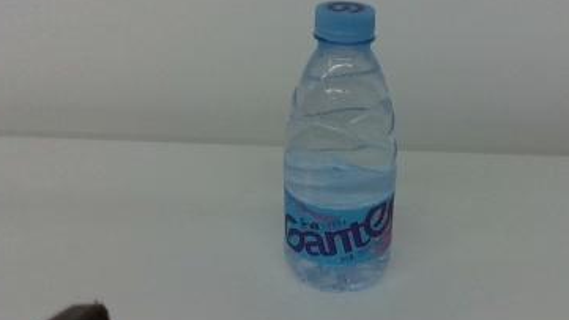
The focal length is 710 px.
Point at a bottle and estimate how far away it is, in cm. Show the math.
Pixel: (342, 141)
Endpoints: (286, 146), (396, 146)
Apparent size = 396 - 286 = 110 px
Physical size: about 6.3 cm
Depth = focal length * physical size / apparent size = 710 * 6.3 / 110 = 40.7 cm
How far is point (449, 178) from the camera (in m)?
0.581
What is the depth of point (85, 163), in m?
0.574
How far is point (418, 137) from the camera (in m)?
0.674
